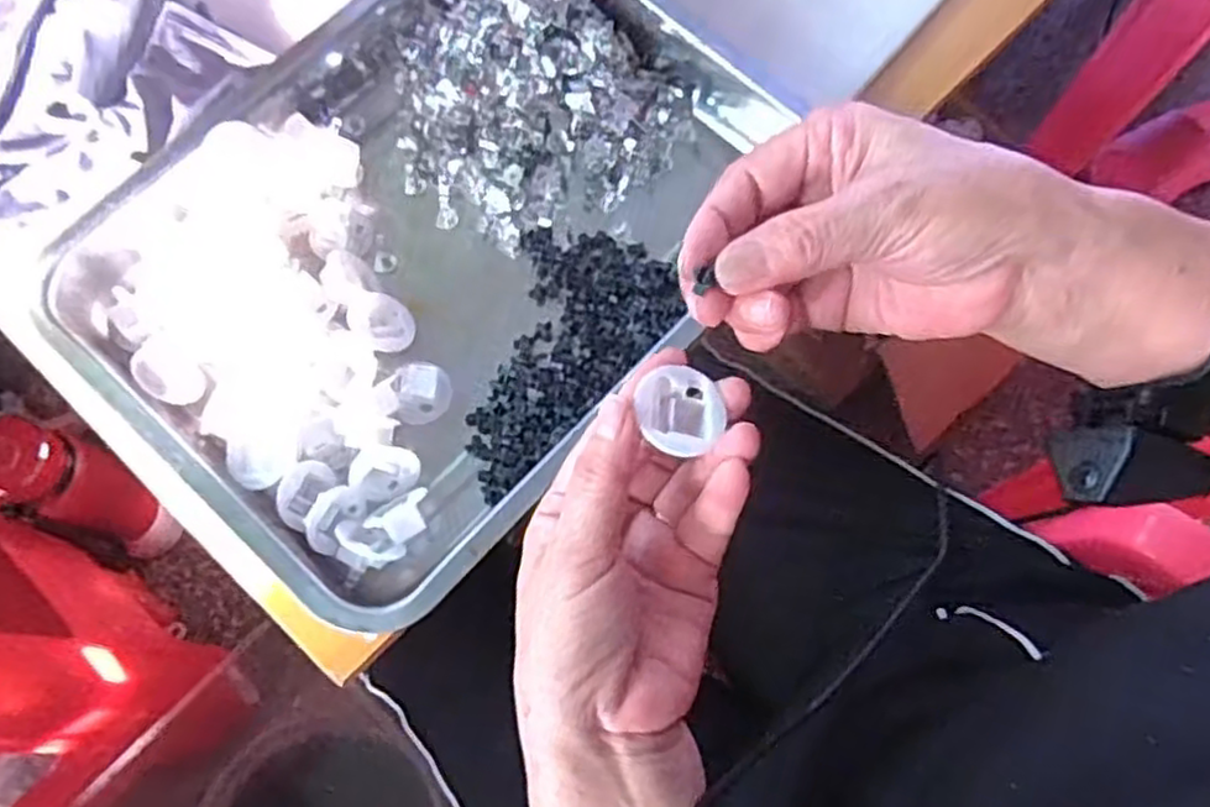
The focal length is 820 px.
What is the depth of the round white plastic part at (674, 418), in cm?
29.5
